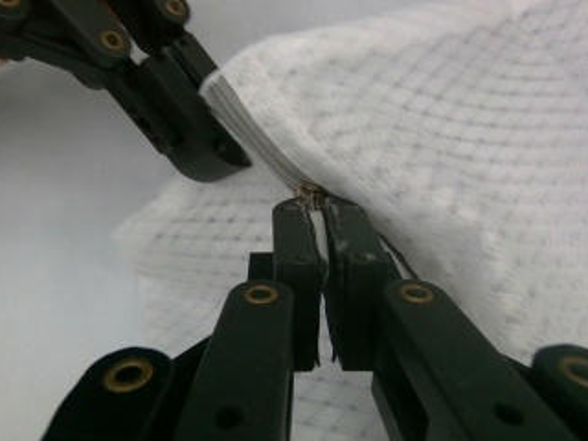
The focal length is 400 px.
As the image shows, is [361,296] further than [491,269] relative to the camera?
No

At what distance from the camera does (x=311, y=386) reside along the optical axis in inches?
4.70

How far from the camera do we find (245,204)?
14.8 cm

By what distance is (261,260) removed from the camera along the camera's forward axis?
88mm

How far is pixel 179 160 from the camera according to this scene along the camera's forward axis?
130mm

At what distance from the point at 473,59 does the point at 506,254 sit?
0.077m

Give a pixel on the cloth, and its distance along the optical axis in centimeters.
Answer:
(489, 129), 13.8 centimeters

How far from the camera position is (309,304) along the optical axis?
2.98 inches

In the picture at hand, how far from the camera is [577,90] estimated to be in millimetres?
134

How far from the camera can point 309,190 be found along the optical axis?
0.100 m

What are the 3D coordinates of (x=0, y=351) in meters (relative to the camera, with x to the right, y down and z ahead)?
(-0.117, 0.053, 0.158)

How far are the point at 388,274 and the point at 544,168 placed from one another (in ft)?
0.281

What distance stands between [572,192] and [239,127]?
102mm

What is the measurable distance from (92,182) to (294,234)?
13.5 cm

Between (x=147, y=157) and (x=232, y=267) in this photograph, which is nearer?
(x=232, y=267)

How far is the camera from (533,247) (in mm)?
119

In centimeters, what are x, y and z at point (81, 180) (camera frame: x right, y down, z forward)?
(-9.8, -1.8, 18.3)

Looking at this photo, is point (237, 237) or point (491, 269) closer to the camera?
point (491, 269)
